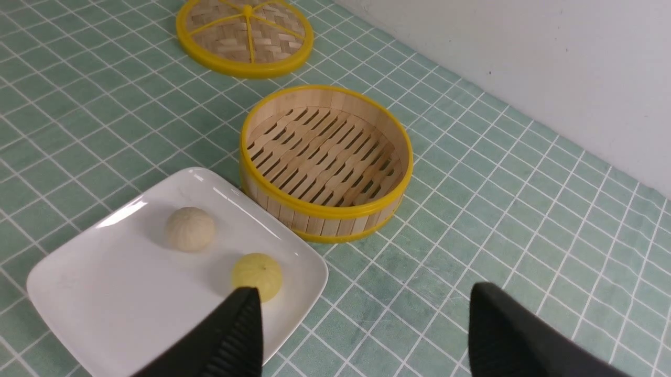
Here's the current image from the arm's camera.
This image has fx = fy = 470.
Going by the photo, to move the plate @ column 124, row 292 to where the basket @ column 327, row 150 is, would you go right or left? right
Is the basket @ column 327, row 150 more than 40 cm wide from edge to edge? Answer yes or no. no
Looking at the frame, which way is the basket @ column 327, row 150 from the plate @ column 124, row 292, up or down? up
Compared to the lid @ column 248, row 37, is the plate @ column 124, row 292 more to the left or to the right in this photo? left
